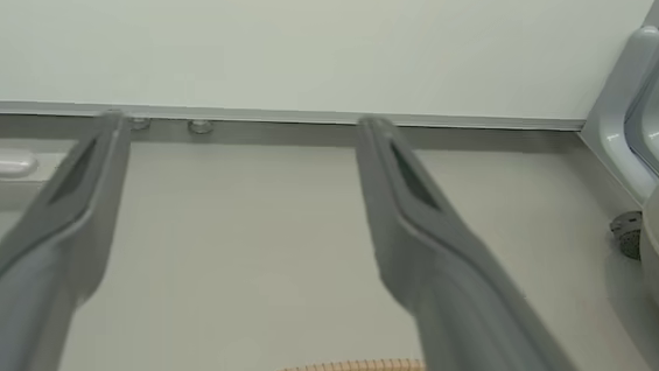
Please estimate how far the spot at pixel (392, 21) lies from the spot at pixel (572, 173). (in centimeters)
Approximately 39.6 centimeters

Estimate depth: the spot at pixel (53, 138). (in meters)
Approximately 0.751 meters

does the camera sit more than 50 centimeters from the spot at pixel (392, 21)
Yes

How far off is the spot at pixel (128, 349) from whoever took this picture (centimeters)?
Approximately 57.7 centimeters

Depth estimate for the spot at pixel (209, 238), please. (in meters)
Approximately 0.698 meters

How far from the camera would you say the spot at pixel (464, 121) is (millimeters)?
Approximately 857 millimeters

